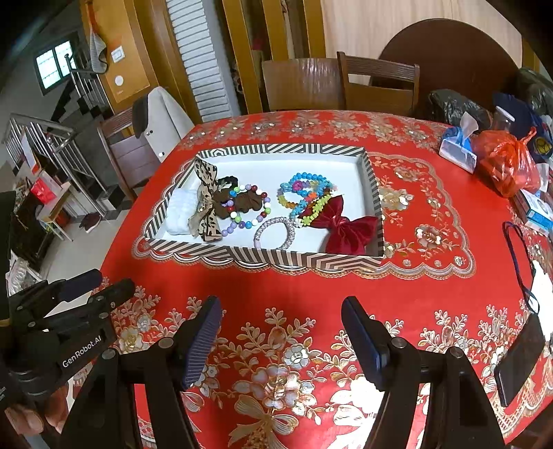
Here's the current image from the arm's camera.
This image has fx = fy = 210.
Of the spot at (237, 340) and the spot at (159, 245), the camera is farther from the spot at (159, 245).
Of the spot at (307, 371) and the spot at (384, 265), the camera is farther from the spot at (384, 265).
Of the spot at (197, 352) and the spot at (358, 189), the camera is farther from the spot at (358, 189).
